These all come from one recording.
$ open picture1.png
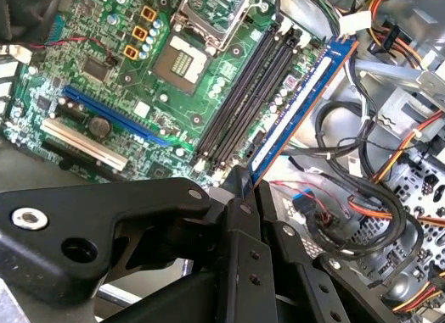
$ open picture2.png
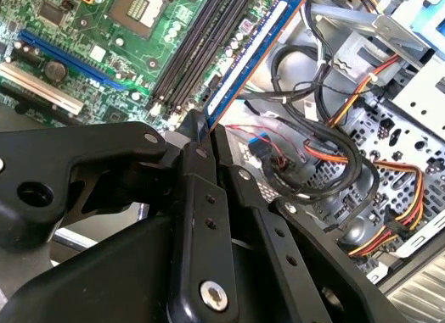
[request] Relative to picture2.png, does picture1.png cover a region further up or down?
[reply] up
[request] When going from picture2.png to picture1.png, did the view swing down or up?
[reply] up
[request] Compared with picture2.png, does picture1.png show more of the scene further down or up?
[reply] up
